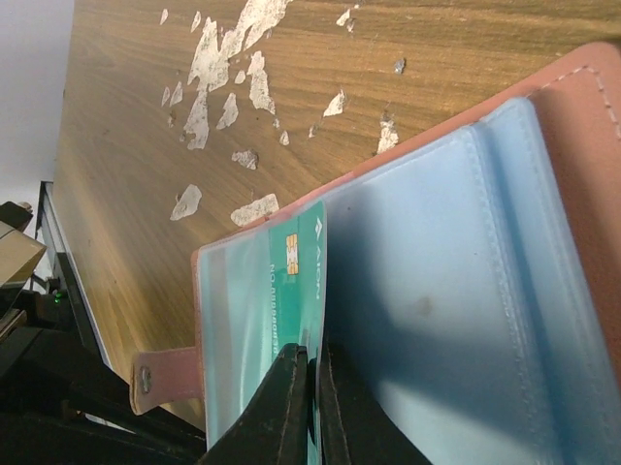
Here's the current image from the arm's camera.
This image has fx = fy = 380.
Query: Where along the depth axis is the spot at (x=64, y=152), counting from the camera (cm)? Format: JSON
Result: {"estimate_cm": 47}
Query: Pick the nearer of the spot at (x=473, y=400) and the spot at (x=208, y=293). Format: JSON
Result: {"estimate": "spot at (x=473, y=400)"}
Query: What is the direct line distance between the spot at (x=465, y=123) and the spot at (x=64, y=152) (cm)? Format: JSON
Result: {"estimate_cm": 52}
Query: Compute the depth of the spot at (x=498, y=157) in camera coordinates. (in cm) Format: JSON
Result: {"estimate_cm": 7}
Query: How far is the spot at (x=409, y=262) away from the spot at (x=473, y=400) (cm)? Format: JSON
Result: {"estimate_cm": 3}
